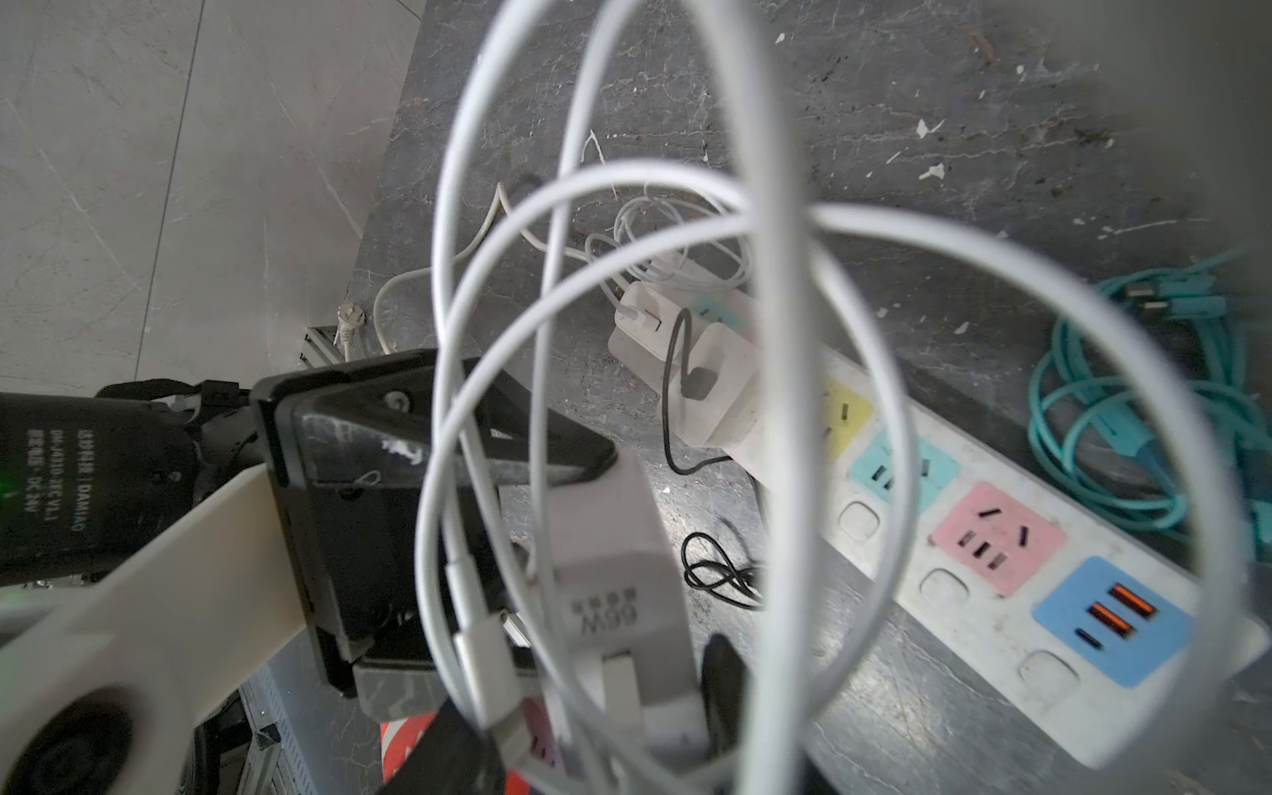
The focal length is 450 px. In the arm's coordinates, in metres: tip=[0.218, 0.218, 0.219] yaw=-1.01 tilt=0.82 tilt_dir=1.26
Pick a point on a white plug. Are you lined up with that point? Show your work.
White plug: at (613, 550)
Going straight down, the gripper lands at: (804, 524)
Gap right in the image ≈ 0.006 m (measured in the arm's xy plane; from this camera angle, the point appears left of the landing spot)
Gap up in the image ≈ 0.020 m (measured in the arm's xy plane; from this camera angle, the point appears below the landing spot)
Image right, in the arm's axes = (cos(yaw), sin(yaw)) = (cos(-1.01), sin(-1.01)) = (0.532, -0.847)
Image up, in the arm's axes = (-sin(yaw), cos(yaw)) = (0.847, 0.532)
Move = gap right × image right + gap up × image up = 0.006 × (0.532, -0.847) + 0.020 × (0.847, 0.532) = (0.020, 0.006) m
Goal = tip + move = (0.218, 0.218) + (0.020, 0.006) = (0.238, 0.224) m
Distance to move = √(0.020² + 0.006²) = 0.021 m
Lined up (within 0.02 m)? 0.021 ≥ 0.02, so no
